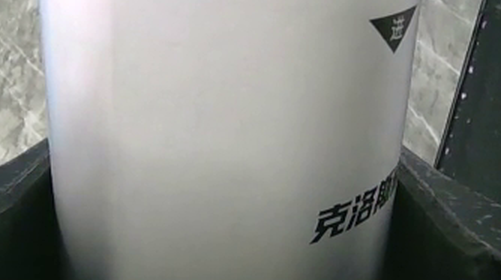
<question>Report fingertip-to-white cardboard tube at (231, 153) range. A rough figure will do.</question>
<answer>Roughly 3 in.</answer>
